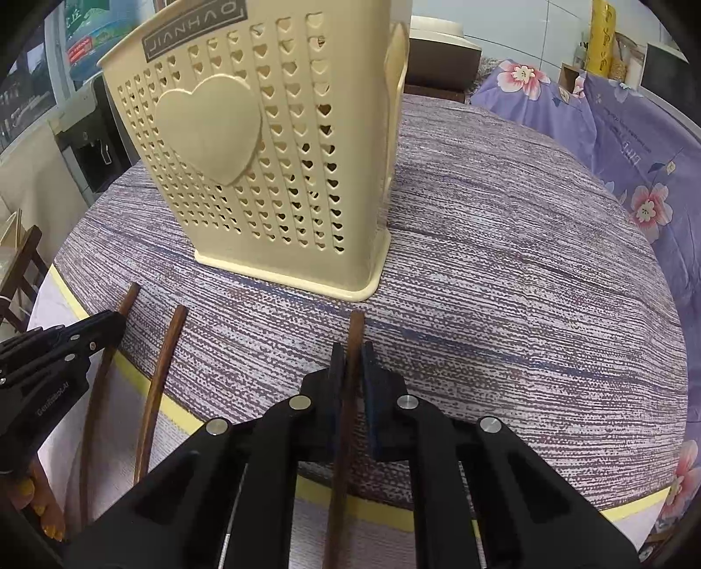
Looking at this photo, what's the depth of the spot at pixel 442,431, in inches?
2.4 inches
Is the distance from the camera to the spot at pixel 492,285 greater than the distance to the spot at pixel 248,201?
Yes
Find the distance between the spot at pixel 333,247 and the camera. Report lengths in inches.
4.8 inches
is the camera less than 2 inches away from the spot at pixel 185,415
No
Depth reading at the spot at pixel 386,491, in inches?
3.5 inches
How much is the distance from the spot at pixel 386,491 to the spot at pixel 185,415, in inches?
4.2 inches
